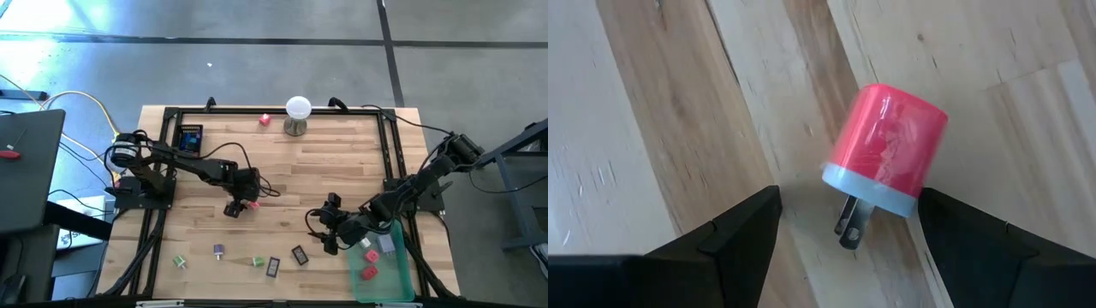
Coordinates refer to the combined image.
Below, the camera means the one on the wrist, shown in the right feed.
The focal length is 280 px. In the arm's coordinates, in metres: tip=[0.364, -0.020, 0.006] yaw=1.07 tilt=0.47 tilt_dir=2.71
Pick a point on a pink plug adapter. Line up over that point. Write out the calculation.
Pink plug adapter: pixel (885, 154)
Spot straight below the gripper: (848, 204)
Offset right in the image: about 0.007 m
Offset up in the image: about 0.015 m
Image right, in the arm's axes = (cos(yaw), sin(yaw)) = (cos(1.07), sin(1.07)) = (0.480, 0.877)
Image up, in the arm's axes = (-sin(yaw), cos(yaw)) = (-0.877, 0.480)
Move = offset right * image right + offset up * image up = 0.007 * (0.480, 0.877) + 0.015 * (-0.877, 0.480) = (-0.010, 0.013) m
Target = tip + move = (0.364, -0.020) + (-0.010, 0.013) = (0.354, -0.007) m
Length of the move = sqrt((-0.010)^2 + 0.013^2) = 0.016 m
Lined up to begin with (within 0.02 m)? 0.016 < 0.02, so yes
